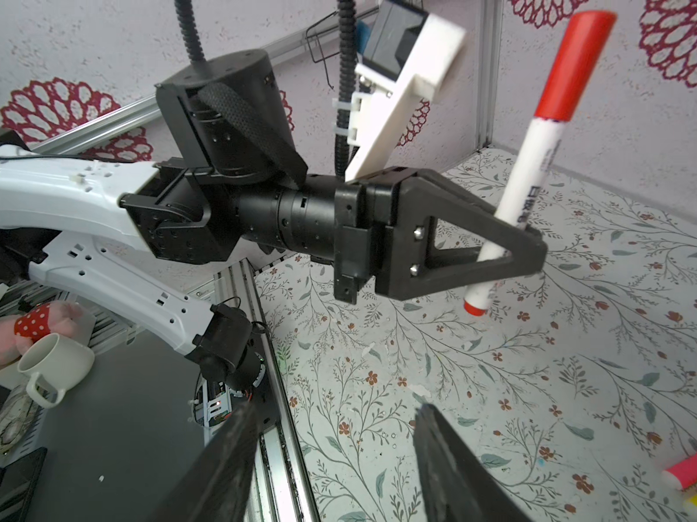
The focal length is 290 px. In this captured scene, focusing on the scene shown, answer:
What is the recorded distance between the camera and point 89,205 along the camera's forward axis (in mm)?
225

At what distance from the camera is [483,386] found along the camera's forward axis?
1.347 feet

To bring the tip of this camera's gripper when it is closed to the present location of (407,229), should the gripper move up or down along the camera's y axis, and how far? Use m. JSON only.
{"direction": "up", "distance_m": 0.064}

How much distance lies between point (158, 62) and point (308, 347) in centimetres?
52.1

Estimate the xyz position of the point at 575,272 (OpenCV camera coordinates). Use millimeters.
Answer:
(367, 16, 489)

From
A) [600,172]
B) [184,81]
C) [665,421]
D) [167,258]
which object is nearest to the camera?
[184,81]

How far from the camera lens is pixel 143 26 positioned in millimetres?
439

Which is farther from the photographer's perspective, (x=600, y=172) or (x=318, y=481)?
(x=600, y=172)

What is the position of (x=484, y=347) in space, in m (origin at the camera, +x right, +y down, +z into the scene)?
(0.201, 0.120, 0.446)

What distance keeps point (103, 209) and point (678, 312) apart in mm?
673

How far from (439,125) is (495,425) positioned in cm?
67.1

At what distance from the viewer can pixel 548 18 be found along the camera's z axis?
0.579m

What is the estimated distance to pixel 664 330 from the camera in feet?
1.324

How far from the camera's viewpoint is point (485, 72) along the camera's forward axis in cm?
73.1

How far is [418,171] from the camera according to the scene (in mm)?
184

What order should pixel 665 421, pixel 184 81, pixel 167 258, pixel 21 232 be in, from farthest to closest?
pixel 665 421 > pixel 21 232 > pixel 167 258 > pixel 184 81

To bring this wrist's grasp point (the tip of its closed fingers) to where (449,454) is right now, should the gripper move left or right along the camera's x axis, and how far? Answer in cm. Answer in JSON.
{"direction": "right", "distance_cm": 2.9}

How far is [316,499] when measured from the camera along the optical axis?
37.1 centimetres

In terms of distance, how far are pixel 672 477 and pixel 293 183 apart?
1.476ft

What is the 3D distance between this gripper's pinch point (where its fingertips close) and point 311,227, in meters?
0.117

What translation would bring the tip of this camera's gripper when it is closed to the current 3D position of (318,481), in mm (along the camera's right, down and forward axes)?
(-34, 219, 288)

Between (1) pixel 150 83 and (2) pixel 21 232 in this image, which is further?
(1) pixel 150 83

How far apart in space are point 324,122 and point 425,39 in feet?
1.790

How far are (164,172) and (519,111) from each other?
2.615ft

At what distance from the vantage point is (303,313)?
57.3 centimetres

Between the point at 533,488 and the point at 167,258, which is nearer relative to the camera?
the point at 167,258

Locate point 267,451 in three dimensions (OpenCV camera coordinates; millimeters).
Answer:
(-117, 256, 421)
